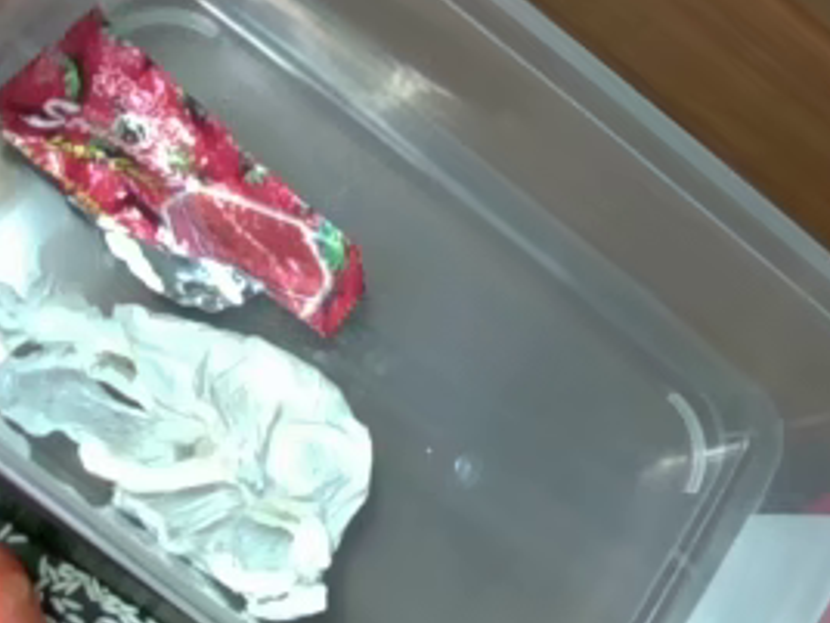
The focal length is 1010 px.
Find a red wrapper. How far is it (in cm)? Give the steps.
Location: (103, 122)
Endpoints: (34, 59), (332, 330)
Size in pixels = √((332 − 34)² + (330 − 59)²) = 403 px
Actual size ≈ 13.7 cm
Distance = focal length × actual size / size in pixels = 1010 × 13.7 / 403 = 34.3 cm
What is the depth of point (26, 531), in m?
0.321
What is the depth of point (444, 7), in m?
0.306
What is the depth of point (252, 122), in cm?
36.8
